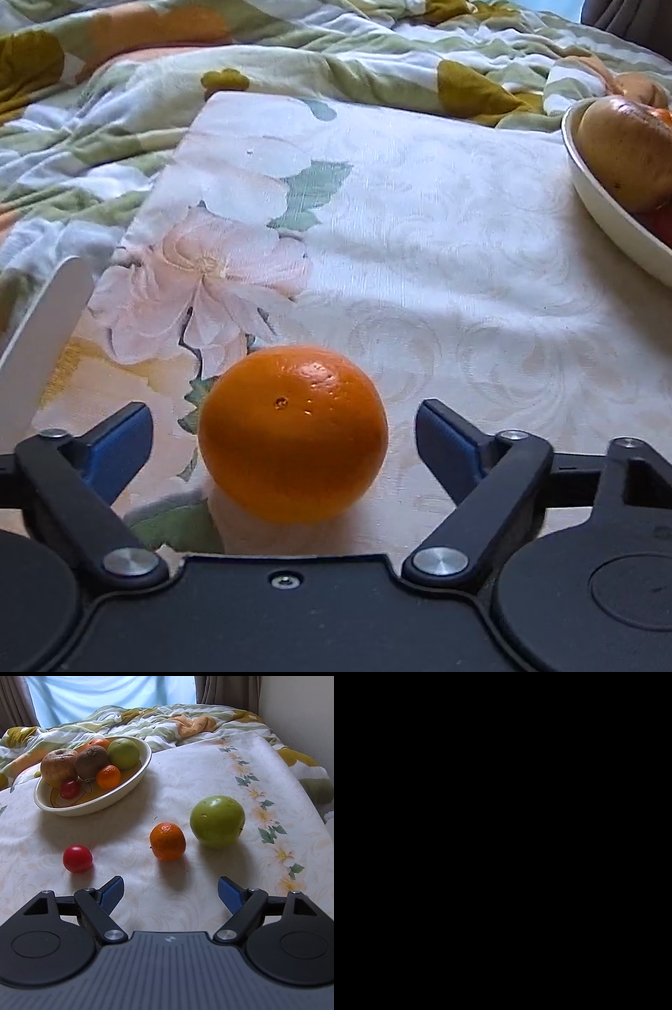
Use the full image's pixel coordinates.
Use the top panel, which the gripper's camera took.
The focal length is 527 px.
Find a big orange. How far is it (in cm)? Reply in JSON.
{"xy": [292, 435], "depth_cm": 14.1}
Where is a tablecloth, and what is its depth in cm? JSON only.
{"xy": [462, 250], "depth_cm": 24.8}
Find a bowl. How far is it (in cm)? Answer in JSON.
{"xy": [610, 215], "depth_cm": 23.3}
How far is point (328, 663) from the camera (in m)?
0.045
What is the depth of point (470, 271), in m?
0.240
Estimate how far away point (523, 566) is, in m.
0.056
